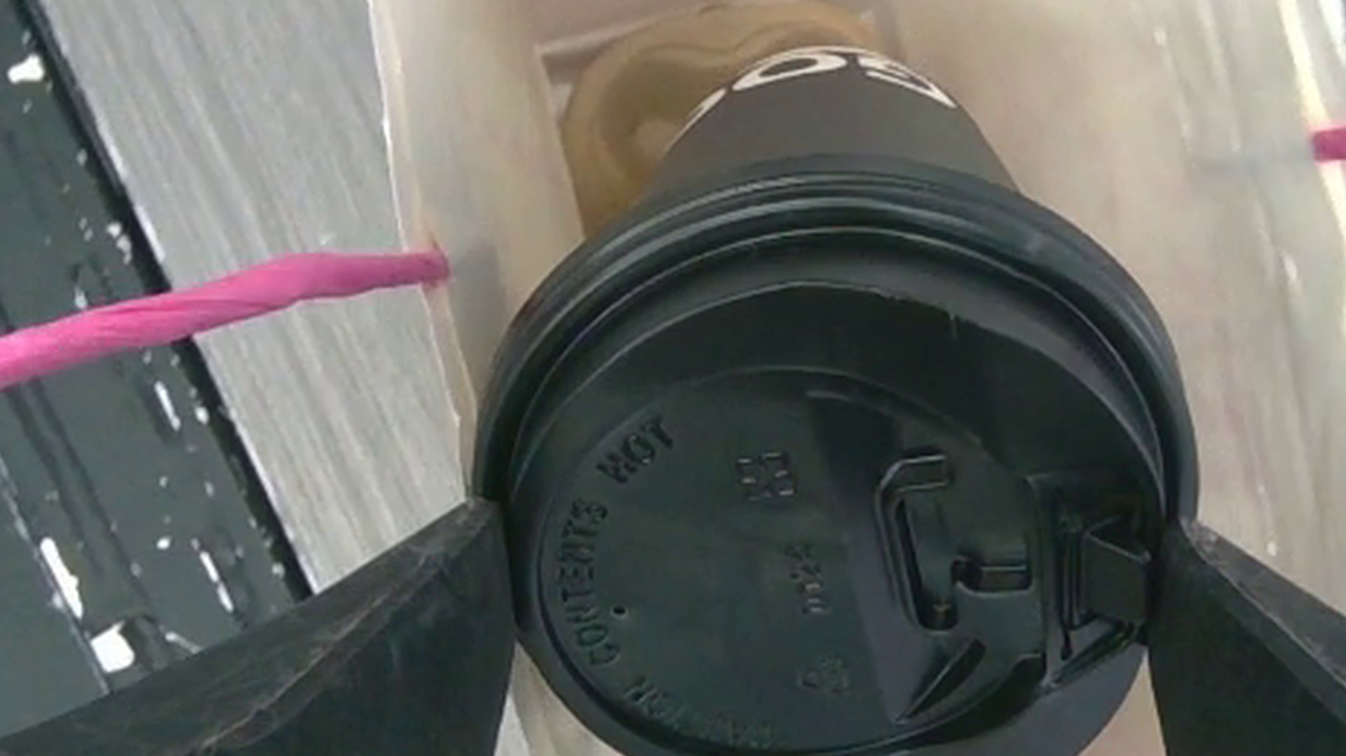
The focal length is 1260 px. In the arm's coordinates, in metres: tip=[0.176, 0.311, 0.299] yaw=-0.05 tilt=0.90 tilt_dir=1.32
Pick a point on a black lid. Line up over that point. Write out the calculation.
Black lid: at (841, 472)
Going straight down, the gripper lands at: (831, 537)
Offset right in the picture ≈ -0.002 m
Offset up in the picture ≈ 0.009 m
Picture right, in the arm's axes = (cos(yaw), sin(yaw)) = (cos(-0.05), sin(-0.05)) = (0.999, -0.050)
Picture up, in the arm's axes = (-sin(yaw), cos(yaw)) = (0.050, 0.999)
Move = offset right * picture right + offset up * picture up = -0.002 * (0.999, -0.050) + 0.009 * (0.050, 0.999) = (-0.002, 0.009) m
New position = tip + move = (0.176, 0.311) + (-0.002, 0.009) = (0.174, 0.320) m
Distance to move = sqrt((-0.002)^2 + 0.009^2) = 0.009 m
Lined up before the move (within 0.02 m)? 0.009 < 0.02, so yes
